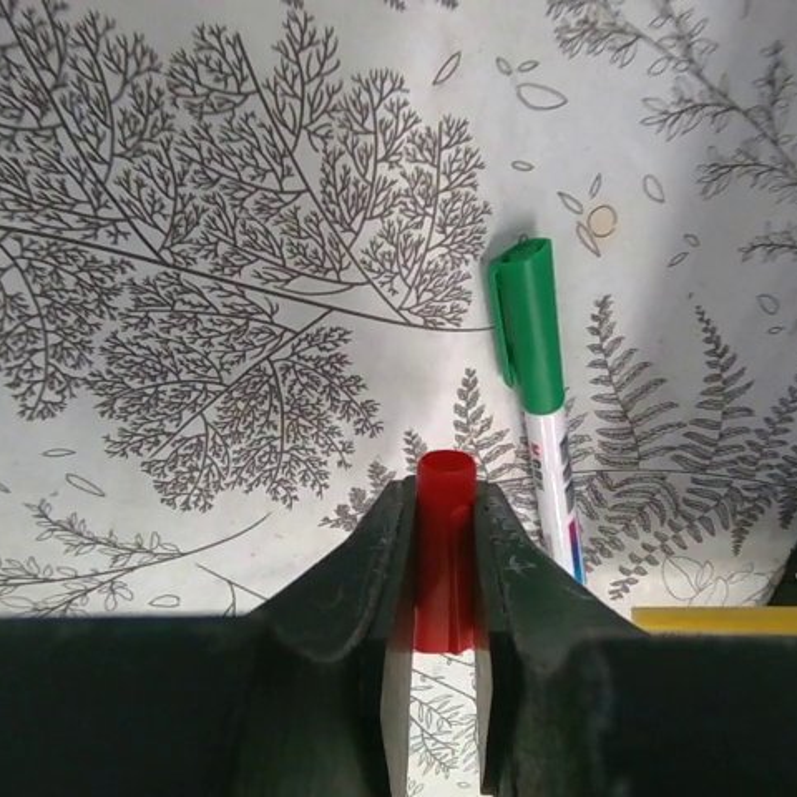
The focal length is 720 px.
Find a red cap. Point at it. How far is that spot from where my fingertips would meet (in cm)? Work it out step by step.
Where the fingertips would meet: at (443, 496), depth ~ 14.9 cm
Red cap: at (447, 472), depth ~ 12.4 cm
Ahead = object depth - fingertip depth = 12.4 - 14.9 = -2.5 cm
Right of the fingertips ~ 0.1 cm
Down from the fingertips ~ -0.7 cm
Straight-line distance = sqrt(ahead**2 + right**2 + down**2) = sqrt((-2.5)**2 + 0.1**2 + (-0.7)**2) = 2.6 cm
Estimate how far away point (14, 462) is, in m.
0.15
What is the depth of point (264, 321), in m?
0.15
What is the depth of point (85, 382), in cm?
14.7
